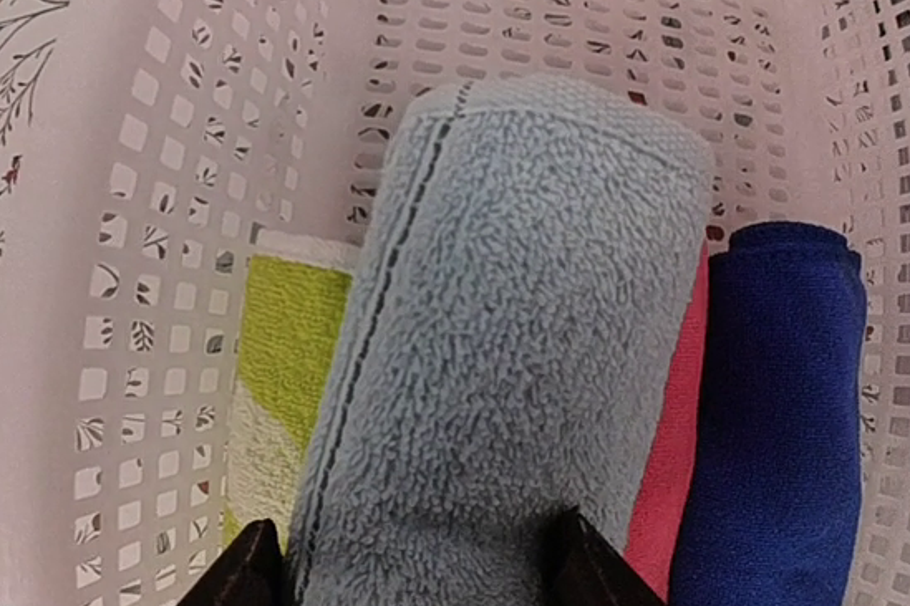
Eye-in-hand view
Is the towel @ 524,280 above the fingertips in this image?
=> Yes.
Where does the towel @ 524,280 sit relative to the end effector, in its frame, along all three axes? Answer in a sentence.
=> Head 1.6 cm to the right, 4.8 cm up and 1.2 cm forward.
